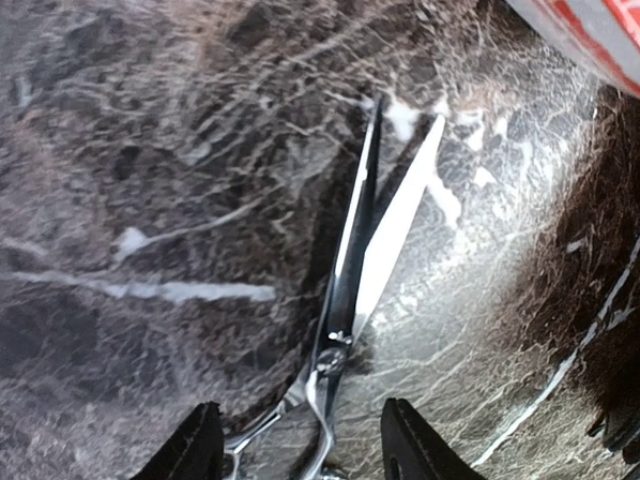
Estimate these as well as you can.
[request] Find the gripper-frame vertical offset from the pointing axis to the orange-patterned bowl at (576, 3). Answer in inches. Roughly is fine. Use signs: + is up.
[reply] 5
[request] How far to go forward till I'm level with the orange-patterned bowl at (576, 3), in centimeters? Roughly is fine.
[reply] 3
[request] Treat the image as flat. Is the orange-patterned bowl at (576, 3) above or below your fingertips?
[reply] above
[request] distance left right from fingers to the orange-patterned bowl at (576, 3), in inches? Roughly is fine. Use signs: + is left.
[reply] -3
